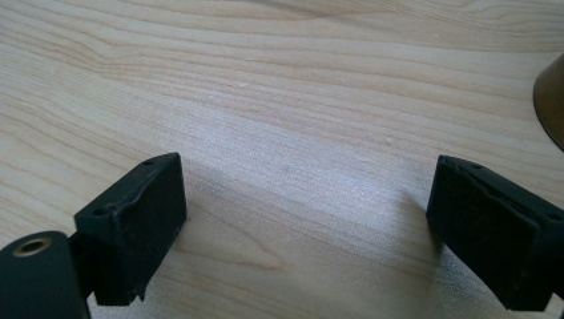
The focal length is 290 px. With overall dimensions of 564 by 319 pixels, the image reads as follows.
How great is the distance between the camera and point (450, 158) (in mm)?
80

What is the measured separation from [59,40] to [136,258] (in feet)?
0.437

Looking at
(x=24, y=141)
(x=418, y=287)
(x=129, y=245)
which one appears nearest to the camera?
(x=129, y=245)

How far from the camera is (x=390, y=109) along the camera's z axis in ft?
0.395

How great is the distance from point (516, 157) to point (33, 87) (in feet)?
0.667

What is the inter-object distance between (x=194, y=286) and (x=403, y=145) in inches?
3.57

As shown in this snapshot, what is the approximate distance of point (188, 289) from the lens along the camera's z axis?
0.297 feet

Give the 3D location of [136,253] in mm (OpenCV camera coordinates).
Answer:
(-33, 21, 65)

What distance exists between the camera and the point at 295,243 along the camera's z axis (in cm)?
9.7

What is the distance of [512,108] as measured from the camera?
121 mm

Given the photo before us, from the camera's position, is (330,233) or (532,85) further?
(532,85)

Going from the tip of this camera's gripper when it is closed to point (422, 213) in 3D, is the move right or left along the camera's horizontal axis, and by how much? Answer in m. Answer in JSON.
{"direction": "right", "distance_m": 0.041}

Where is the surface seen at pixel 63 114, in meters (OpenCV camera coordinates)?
(-0.092, -0.019, 0.120)

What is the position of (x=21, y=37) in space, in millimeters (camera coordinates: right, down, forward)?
(-126, -59, 140)

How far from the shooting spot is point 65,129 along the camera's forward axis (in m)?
0.117

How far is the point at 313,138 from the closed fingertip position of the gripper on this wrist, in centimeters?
1.5

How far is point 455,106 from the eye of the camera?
0.121 metres

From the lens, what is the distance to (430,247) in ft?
0.314

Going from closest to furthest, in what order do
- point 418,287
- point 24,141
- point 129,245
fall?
1. point 129,245
2. point 418,287
3. point 24,141

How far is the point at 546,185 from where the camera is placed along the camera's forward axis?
0.345ft

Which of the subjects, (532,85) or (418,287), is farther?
(532,85)

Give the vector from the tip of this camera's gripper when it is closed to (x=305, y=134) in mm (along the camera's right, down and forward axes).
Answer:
(1, -16, 3)

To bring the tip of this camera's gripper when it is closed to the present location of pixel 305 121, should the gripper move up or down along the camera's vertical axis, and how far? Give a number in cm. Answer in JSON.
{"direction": "up", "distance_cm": 2.2}

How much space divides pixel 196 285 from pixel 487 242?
0.081 m

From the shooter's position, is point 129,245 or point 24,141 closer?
point 129,245
